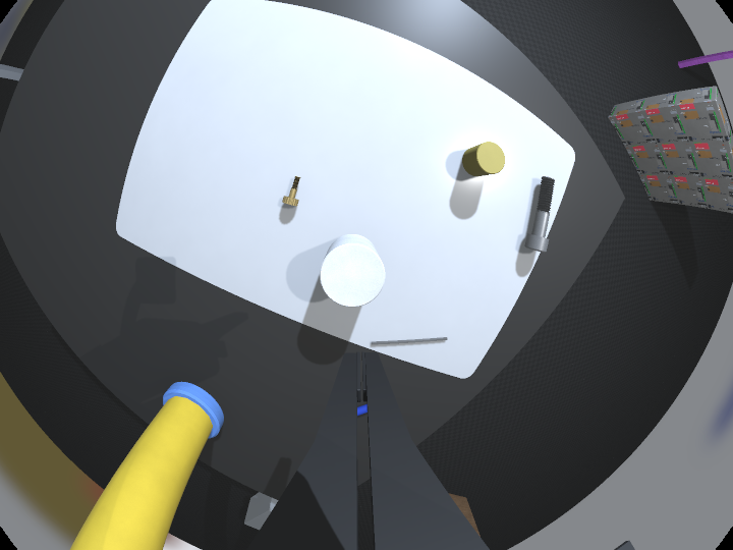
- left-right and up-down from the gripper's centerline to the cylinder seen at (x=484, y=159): 0.11m right / 0.10m up
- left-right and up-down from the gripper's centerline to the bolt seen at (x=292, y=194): 0.06m left / 0.06m up
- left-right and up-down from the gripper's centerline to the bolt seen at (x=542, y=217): 0.18m right / 0.05m up
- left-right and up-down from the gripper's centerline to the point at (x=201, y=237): 0.16m left / 0.03m up
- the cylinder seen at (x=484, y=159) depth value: 0.21m
